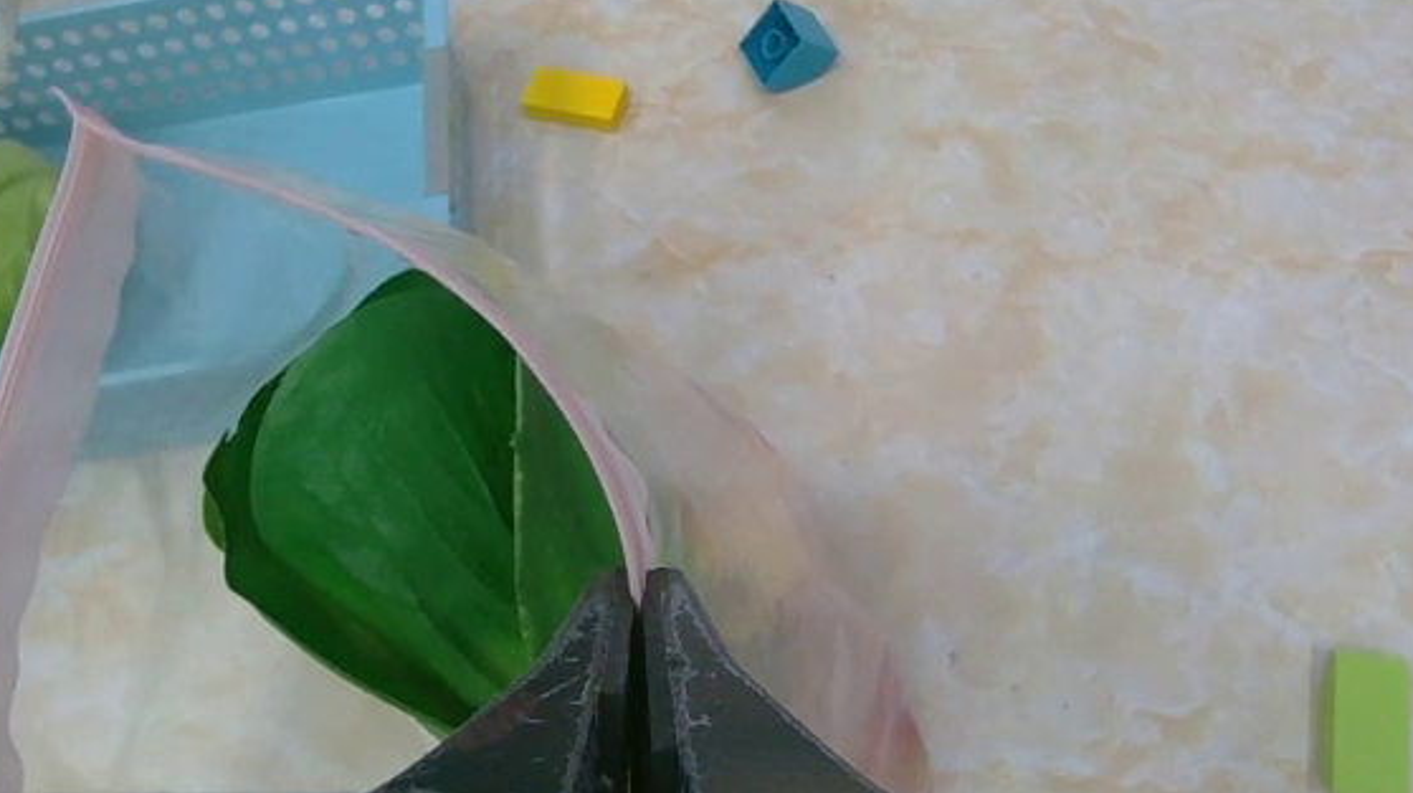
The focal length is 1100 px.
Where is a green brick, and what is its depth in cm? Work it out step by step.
Position in the image: (1368, 677)
Edge pixels: (1326, 728), (1409, 730)
Size in the image = √((1409 - 1326)² + (730 - 728)²) = 83 px
True size ≈ 2.9 cm
Depth = focal length · true size / size in the image = 1100 · 2.9 / 83 = 38.4 cm
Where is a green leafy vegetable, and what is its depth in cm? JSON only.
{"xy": [406, 518], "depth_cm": 20.2}
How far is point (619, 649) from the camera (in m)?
0.112
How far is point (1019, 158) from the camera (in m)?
0.520
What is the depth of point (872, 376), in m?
0.487
